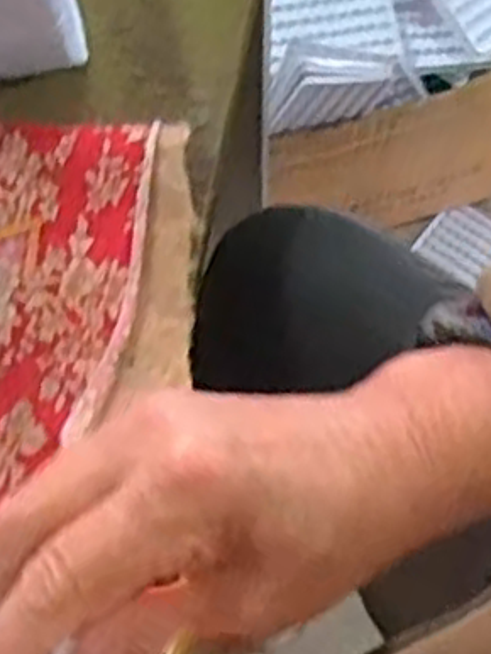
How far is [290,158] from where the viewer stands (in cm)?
97.7

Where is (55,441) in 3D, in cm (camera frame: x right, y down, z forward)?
(-6.8, 4.0, 37.7)

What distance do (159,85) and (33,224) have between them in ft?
0.292

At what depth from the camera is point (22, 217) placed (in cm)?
41.2

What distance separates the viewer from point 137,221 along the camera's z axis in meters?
0.409

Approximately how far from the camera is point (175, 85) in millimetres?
453

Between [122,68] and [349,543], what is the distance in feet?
0.834

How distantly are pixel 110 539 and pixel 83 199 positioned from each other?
0.184 metres

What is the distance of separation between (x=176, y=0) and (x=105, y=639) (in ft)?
0.996

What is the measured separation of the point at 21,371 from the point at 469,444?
6.86 inches

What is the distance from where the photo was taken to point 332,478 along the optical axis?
11.29 inches

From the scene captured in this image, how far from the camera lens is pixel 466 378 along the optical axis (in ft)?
1.024

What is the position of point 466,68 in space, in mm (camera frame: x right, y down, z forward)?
(205, -239, 949)

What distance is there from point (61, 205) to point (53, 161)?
0.063 ft

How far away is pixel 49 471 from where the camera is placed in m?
0.288

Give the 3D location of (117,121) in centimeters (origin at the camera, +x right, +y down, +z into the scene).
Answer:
(-5.5, -8.8, 44.5)

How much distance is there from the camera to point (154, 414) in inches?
11.39

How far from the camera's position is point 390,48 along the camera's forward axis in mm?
913
